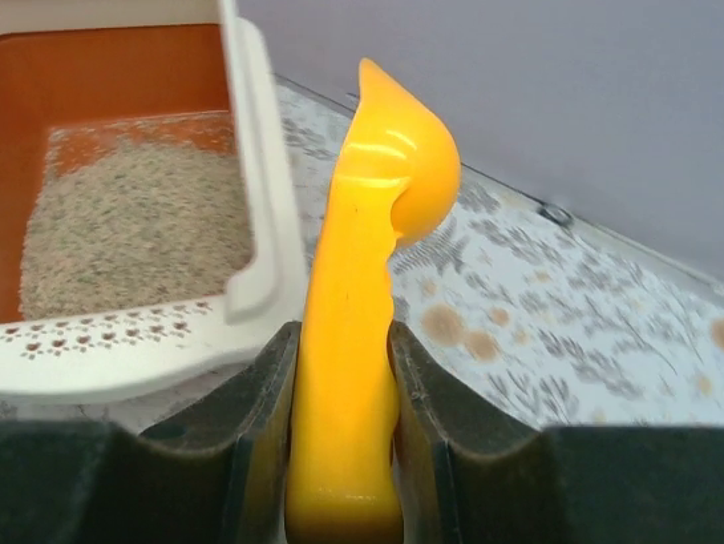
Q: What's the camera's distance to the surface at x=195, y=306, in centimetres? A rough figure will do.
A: That's 37 cm.
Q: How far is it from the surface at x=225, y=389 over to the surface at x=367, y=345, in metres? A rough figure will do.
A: About 0.04 m.
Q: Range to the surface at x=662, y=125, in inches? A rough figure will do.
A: About 19 in from the camera.
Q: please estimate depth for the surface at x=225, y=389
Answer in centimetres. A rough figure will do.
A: About 10 cm.
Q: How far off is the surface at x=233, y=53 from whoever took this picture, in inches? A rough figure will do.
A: The surface at x=233, y=53 sits about 17 in away.
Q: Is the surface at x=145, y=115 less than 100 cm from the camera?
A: Yes
